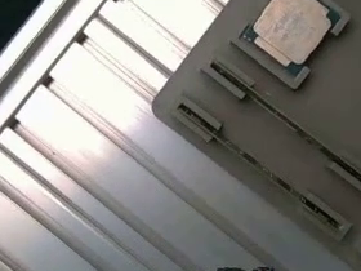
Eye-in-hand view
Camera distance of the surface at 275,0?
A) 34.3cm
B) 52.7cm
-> A
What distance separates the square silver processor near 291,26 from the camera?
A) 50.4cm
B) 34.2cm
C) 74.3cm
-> B
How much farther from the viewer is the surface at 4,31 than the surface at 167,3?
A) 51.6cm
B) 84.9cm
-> B
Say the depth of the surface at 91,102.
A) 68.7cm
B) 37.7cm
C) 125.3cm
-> B
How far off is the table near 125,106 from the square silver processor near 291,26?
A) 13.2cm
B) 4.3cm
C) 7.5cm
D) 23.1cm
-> A
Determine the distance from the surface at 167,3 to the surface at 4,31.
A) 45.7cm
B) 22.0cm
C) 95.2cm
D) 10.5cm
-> C
